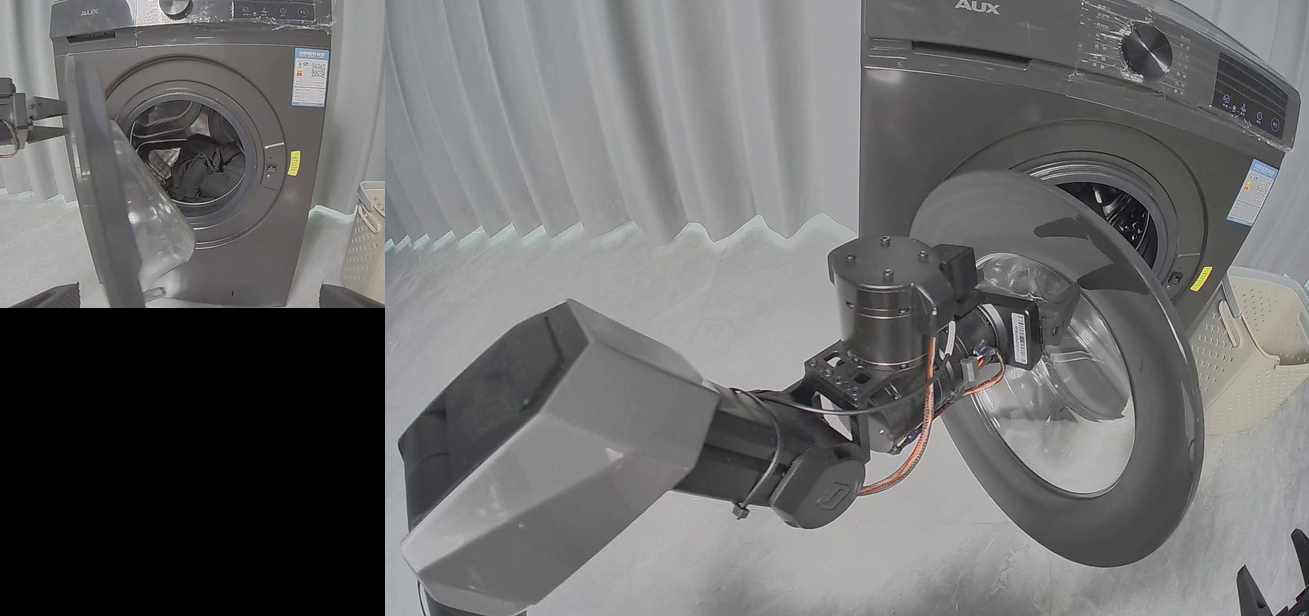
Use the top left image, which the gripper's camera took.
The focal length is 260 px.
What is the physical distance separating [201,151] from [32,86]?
946 millimetres

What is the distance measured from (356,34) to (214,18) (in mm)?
801

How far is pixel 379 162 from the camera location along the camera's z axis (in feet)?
3.377

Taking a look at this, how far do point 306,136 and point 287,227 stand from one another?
22.2cm

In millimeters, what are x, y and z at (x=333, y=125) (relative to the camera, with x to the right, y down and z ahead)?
(613, -126, 1040)

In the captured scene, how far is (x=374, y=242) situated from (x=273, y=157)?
38.5 centimetres

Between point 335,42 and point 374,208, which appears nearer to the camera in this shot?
point 374,208

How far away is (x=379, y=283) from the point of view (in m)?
0.548

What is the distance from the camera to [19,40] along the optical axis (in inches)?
40.23

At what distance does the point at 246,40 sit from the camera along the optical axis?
0.451 meters

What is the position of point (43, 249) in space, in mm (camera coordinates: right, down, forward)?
(-614, 394, 936)

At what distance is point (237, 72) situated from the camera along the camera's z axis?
477mm

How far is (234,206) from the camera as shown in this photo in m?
0.585

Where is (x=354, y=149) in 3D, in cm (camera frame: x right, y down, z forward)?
(71.8, -2.1, 102.7)

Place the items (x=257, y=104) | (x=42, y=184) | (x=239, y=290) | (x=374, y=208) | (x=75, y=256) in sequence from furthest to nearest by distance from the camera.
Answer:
(x=42, y=184) → (x=75, y=256) → (x=239, y=290) → (x=374, y=208) → (x=257, y=104)

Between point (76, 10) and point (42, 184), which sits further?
point (42, 184)

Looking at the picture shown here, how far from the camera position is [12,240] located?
979 millimetres

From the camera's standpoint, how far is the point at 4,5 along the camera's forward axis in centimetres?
94.8

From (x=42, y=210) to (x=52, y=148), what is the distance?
335 millimetres

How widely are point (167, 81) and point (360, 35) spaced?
881 millimetres

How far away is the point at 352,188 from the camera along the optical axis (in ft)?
3.536

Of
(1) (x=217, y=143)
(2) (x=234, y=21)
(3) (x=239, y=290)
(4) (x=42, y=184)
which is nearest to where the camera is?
(2) (x=234, y=21)

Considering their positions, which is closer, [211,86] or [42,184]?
[211,86]
